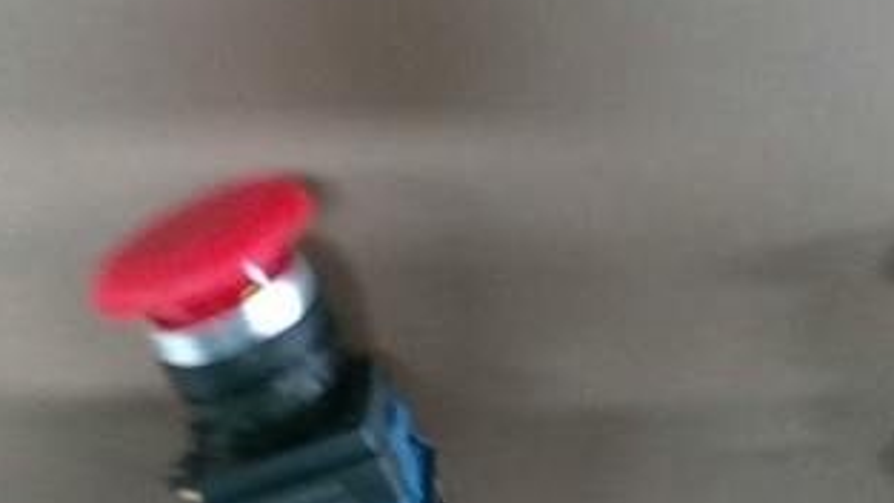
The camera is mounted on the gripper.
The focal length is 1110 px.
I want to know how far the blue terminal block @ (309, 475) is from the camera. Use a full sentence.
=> Relative to the camera, the blue terminal block @ (309, 475) sits at a depth of 0.180 m.
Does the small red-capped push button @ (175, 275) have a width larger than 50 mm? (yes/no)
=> No.
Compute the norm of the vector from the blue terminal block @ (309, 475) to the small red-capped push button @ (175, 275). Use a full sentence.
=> Taking depth into account, the blue terminal block @ (309, 475) and the small red-capped push button @ (175, 275) are 0.040 m apart.
